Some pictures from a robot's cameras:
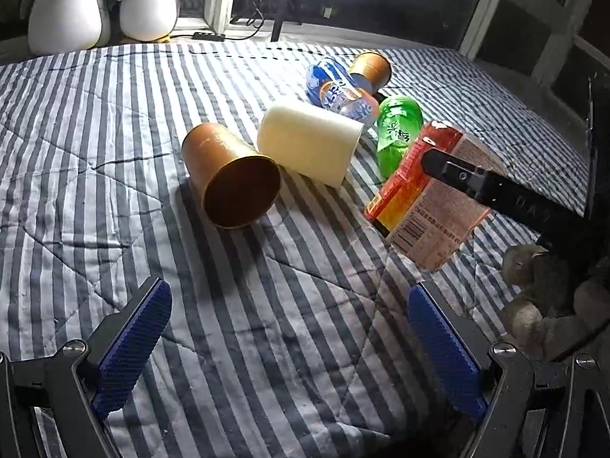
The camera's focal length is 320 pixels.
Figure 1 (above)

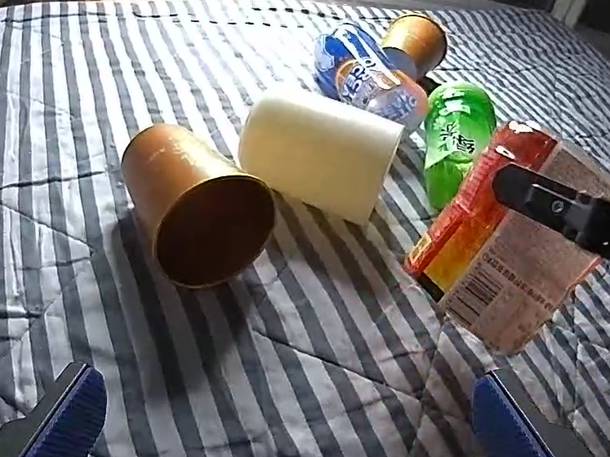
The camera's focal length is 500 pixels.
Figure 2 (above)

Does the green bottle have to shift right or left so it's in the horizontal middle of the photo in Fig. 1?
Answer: left
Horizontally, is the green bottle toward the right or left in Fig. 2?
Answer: right
